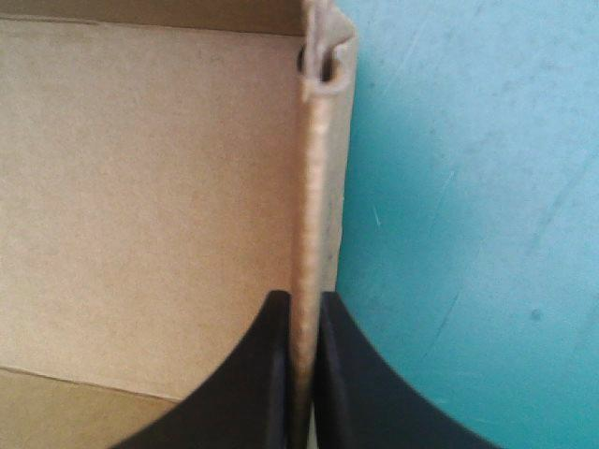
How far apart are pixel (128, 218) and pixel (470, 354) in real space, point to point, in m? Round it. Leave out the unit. 0.17
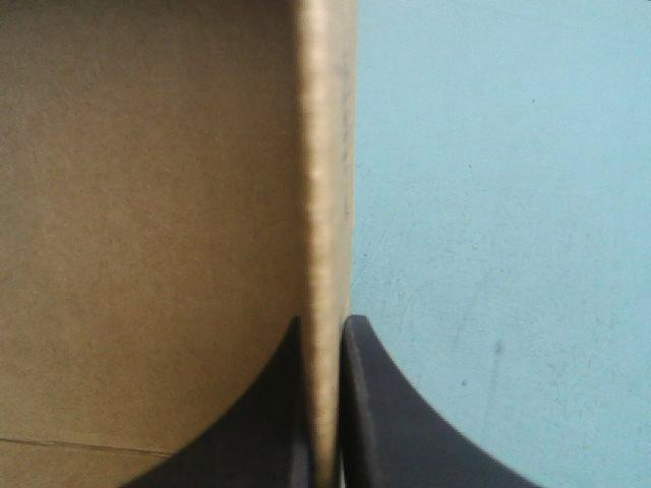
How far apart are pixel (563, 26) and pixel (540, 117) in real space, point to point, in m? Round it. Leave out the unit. 0.10
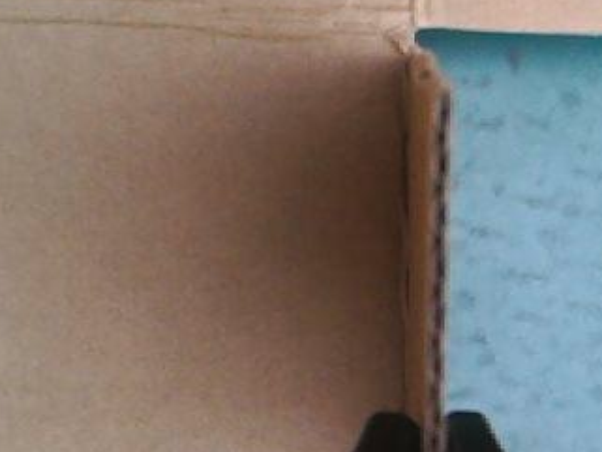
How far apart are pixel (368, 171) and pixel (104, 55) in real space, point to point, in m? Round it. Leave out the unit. 0.05
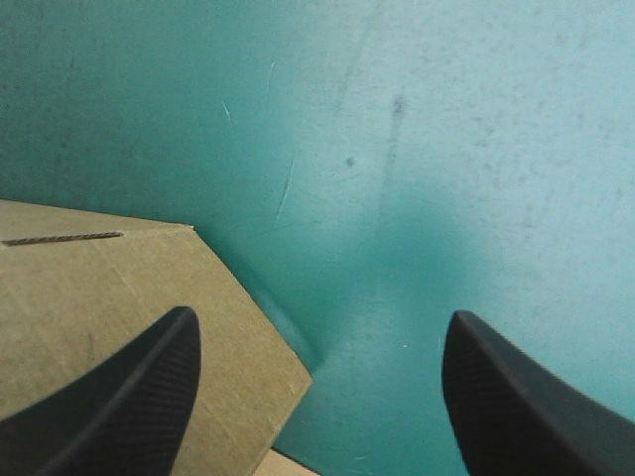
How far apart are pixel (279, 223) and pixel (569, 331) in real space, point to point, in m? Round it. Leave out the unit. 0.16
